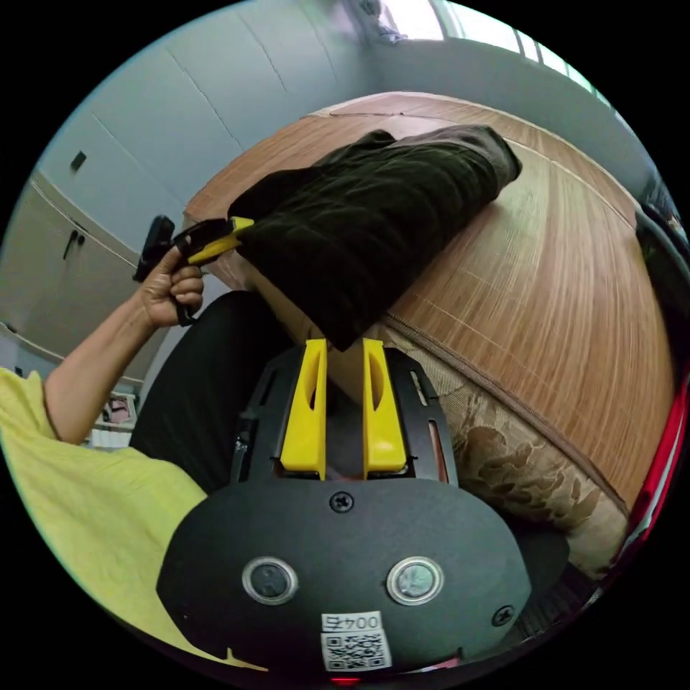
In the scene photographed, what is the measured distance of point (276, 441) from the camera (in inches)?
2.59

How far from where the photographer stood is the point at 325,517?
41mm

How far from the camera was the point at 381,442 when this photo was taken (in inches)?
2.62

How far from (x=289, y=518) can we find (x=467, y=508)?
49 millimetres

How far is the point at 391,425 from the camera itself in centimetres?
7.2

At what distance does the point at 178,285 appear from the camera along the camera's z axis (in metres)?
0.191

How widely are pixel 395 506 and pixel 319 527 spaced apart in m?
0.021

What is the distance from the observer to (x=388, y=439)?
0.068m

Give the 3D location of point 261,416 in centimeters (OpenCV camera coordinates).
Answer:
(-3.4, 2.6, 7.4)

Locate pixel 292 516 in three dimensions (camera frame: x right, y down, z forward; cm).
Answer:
(-1.4, 4.3, 4.1)

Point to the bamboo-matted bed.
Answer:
(546,287)

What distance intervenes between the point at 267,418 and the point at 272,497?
33mm

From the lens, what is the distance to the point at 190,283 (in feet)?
0.654

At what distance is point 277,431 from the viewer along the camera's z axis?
0.227 ft

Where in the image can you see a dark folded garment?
(374, 215)
